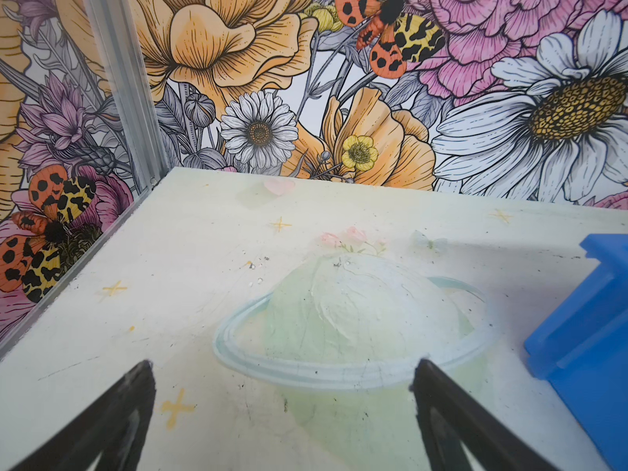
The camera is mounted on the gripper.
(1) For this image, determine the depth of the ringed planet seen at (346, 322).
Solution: Estimated at 254 mm.
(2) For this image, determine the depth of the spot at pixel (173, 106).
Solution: Estimated at 406 mm.
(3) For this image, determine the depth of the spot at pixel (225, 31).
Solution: Estimated at 349 mm.
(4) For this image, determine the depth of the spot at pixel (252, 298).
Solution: Estimated at 260 mm.
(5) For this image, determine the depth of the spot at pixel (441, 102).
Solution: Estimated at 397 mm.
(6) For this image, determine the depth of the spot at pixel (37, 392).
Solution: Estimated at 177 mm.
